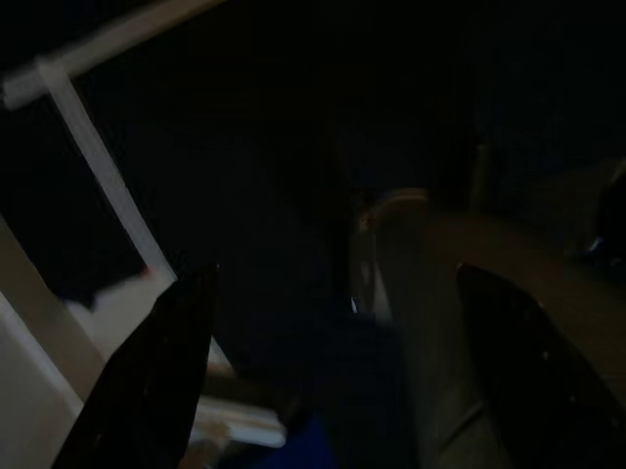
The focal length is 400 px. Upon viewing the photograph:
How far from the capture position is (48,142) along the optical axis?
1.619 feet

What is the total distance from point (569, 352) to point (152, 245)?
1.805 feet

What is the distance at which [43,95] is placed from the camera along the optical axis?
47.6 centimetres

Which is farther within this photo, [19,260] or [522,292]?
[19,260]

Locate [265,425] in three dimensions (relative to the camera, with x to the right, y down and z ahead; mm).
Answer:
(-78, 294, 608)

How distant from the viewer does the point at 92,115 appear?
490 mm

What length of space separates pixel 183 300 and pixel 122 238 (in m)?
0.514

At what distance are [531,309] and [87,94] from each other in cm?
54.4

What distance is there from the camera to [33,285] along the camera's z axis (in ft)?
1.758

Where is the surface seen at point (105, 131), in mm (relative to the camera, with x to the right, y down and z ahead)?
(-265, -129, 498)

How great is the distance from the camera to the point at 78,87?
47.6 centimetres

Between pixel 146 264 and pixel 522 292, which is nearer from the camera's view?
pixel 522 292

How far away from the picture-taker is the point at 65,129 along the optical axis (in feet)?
1.610

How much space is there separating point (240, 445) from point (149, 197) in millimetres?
412

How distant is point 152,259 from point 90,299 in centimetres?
10.9

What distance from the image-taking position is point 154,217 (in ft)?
1.774

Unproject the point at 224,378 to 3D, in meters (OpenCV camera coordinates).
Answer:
(-0.142, 0.224, 0.613)

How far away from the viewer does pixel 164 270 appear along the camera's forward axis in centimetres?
56.2

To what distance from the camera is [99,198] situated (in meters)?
0.526

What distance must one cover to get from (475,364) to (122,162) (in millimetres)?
526
